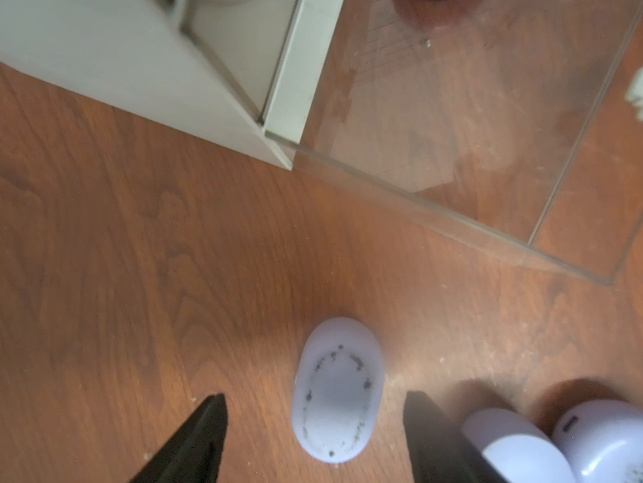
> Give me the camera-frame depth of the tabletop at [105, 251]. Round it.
0.16 m
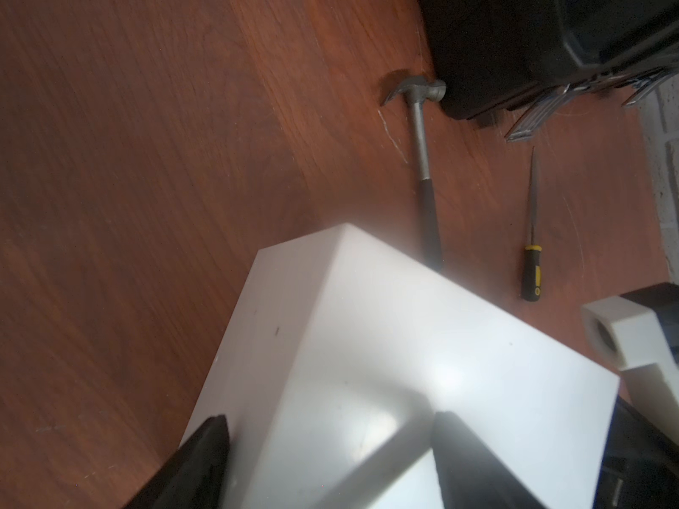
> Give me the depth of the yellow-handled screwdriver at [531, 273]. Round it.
0.33 m
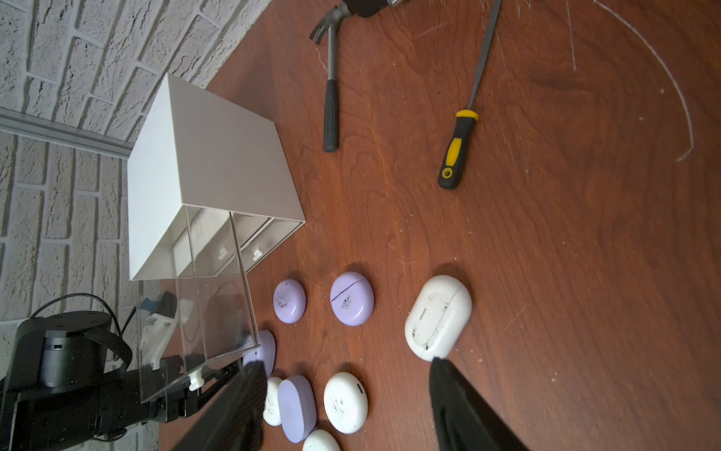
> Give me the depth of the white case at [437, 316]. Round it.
0.21 m
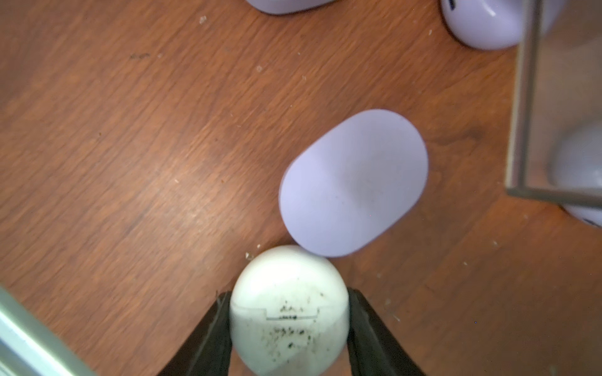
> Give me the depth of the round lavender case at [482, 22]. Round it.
0.09 m
